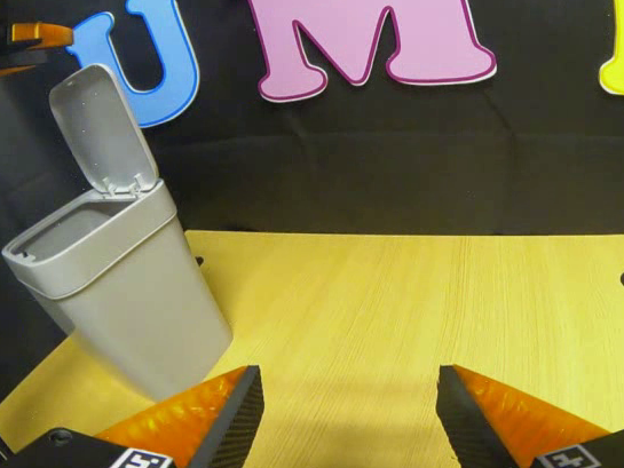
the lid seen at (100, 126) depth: 0.41 m.
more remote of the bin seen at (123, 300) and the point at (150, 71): The point at (150, 71).
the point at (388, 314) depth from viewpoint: 0.53 m.
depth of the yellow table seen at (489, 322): 0.47 m.
